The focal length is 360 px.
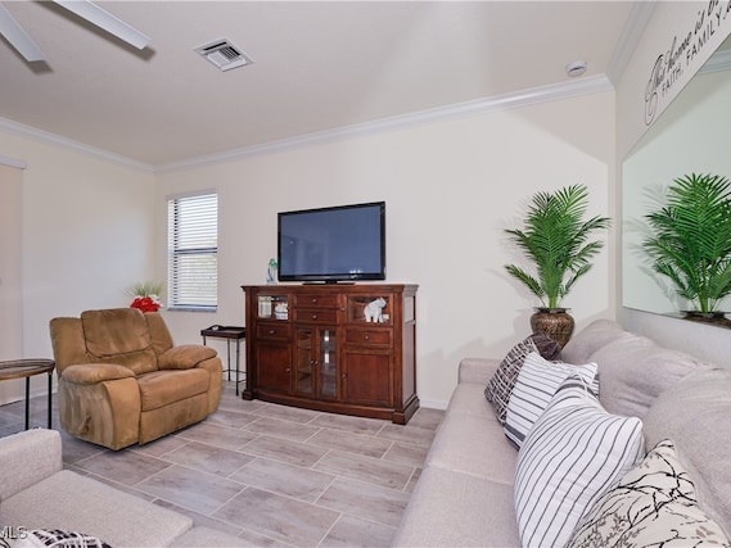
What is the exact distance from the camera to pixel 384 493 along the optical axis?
1946mm

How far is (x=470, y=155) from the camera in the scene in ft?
10.5

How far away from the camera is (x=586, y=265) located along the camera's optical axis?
9.30ft

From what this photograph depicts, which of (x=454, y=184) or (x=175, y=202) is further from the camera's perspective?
(x=175, y=202)

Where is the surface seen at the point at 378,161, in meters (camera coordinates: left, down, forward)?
(-0.12, -1.11, 3.51)

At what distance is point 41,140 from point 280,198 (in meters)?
2.49

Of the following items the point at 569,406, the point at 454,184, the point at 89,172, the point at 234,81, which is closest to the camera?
the point at 569,406

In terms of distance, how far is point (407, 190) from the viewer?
3401 millimetres

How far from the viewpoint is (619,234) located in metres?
2.58

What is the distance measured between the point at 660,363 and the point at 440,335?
2125mm

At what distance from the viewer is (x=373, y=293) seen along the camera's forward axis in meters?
3.00

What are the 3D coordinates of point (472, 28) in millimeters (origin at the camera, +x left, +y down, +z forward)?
(-643, -1495, 2216)

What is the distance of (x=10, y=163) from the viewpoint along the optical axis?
3.29m

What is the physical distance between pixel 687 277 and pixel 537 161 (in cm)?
174

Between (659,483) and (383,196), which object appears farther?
(383,196)

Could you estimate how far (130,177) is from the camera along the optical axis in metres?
4.41

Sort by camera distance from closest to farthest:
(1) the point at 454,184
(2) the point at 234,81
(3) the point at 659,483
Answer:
(3) the point at 659,483 → (2) the point at 234,81 → (1) the point at 454,184

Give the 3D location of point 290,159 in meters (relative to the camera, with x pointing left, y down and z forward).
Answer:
(0.83, -1.26, 3.90)

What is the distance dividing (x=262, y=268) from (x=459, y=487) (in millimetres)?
3292

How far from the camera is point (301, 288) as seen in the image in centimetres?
323

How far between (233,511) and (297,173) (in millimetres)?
3099

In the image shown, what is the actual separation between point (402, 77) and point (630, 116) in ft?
5.08

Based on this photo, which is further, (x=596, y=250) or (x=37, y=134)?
(x=37, y=134)
